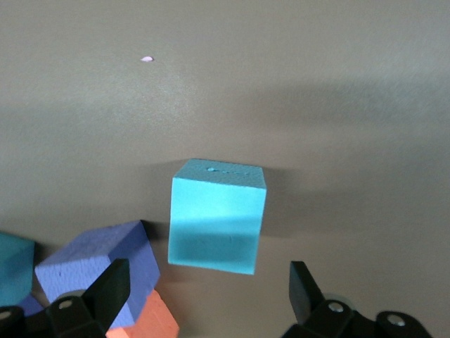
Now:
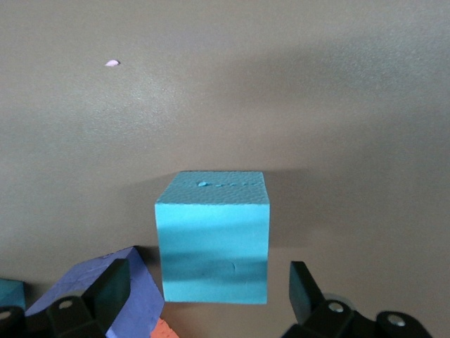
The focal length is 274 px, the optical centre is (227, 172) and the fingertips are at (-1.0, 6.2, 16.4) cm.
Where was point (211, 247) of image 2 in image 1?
[214, 219]
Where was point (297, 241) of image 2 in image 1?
[284, 231]
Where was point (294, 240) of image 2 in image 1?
[281, 230]
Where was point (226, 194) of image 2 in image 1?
[231, 178]
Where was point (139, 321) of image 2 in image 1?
[139, 283]
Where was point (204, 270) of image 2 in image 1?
[205, 238]
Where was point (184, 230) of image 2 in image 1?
[194, 203]
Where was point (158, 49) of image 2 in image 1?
[188, 52]
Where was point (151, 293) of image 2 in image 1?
[150, 264]
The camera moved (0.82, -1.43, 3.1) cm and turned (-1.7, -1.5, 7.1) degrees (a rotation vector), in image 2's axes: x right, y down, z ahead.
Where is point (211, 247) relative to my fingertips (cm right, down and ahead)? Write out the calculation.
Same point in image 1: (214, 219)
Lens distortion: small
Corrected for the turn = (214, 219) rotated by (1.7, 1.5, -7.1) degrees = (227, 211)
Disparity in y = 211 - 247 = -36 px
Pixels from centre = 211 - 172 = 39 px
Depth = (focal length * move down - pixels from centre * move ahead) / disparity = (274 * (-1.43) - 39 * 3.1) / (-36) = (-391.82 - 120.9) / (-36) = -512.72 / (-36) = 14.2 cm
Right of the camera = (x - centre x) * depth / focal length = (211 - 227) * 14.2 / 274 = -0.8 cm
Down from the camera = (y - centre y) * depth / focal length = (247 - 172) * 14.2 / 274 = 3.9 cm
From the fingertips = (right, down, depth) - fingertips = (-0.8, 3.9, 14.2) - (-1.0, 6.2, 16.4) = (0.2, -2.3, -2.2) cm
Is that point where the fingertips would close? no
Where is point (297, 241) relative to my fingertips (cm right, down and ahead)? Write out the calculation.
Same point in image 1: (284, 231)
Lens distortion: small
Corrected for the turn = (284, 231) rotated by (1.7, 1.5, -7.1) degrees = (298, 215)
Disparity in y = 215 - 241 = -26 px
Pixels from centre = 215 - 172 = 43 px
Depth = (focal length * move down - pixels from centre * move ahead) / disparity = (274 * (-1.43) - 43 * 3.1) / (-26) = (-391.82 - 133.3) / (-26) = -525.12 / (-26) = 20.2 cm
Right of the camera = (x - centre x) * depth / focal length = (297 - 227) * 20.2 / 274 = 5.2 cm
Down from the camera = (y - centre y) * depth / focal length = (241 - 172) * 20.2 / 274 = 5.1 cm
From the fingertips = (right, down, depth) - fingertips = (5.2, 5.1, 20.2) - (-1.0, 6.2, 16.4) = (6.2, -1.1, 3.8) cm
Is that point where the fingertips would close? no
